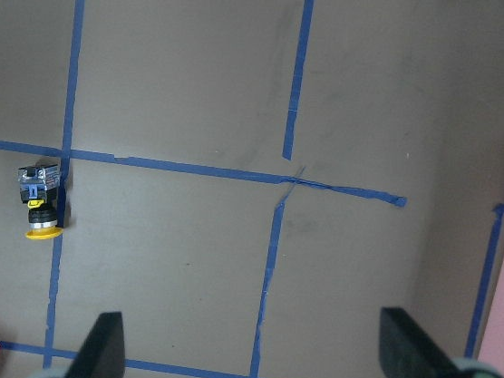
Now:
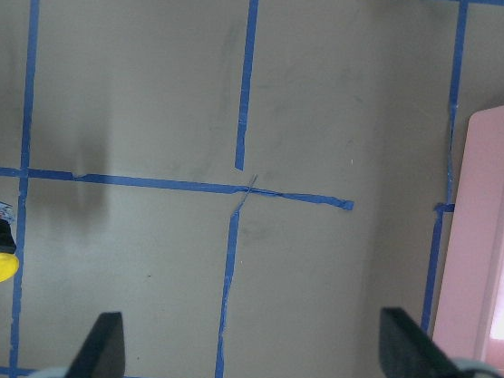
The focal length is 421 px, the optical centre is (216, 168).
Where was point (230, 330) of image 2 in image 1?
[269, 324]
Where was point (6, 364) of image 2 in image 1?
[42, 344]
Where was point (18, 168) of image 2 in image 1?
[60, 148]
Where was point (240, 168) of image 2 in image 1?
[288, 157]
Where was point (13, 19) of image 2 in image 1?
out of view
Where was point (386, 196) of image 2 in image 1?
[442, 194]
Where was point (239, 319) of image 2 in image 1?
[279, 313]
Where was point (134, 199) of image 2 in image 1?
[176, 185]
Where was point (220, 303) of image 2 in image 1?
[260, 296]
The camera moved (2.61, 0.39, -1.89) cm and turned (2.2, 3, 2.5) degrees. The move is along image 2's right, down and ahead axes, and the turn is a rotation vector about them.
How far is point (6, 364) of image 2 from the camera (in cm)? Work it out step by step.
Match in image 1: (42, 344)
Lens distortion: small
With the camera's turn undone = (42, 344) rotated by (-2.2, -3, -2.5) degrees = (21, 376)
Parallax in x = 21 − 6 = 15 px
Pixels from centre = 21 − 216 = -195 px
Depth = (focal length × move right − pixels from centre × move ahead) / parallax = (421 × 2.61 − (-195) × (-1.89)) / 15 = (1098.81 − 368.55) / 15 = 730.26 / 15 = 48.7 cm
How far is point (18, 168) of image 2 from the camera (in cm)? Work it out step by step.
Match in image 1: (60, 148)
Lens distortion: small
With the camera's turn undone = (60, 148) rotated by (-2.2, -3, -2.5) degrees = (34, 171)
Parallax in x = 34 − 18 = 16 px
Pixels from centre = 34 − 216 = -182 px
Depth = (focal length × move right − pixels from centre × move ahead) / parallax = (421 × 2.61 − (-182) × (-1.89)) / 16 = (1098.81 − 343.98) / 16 = 754.83 / 16 = 47.2 cm
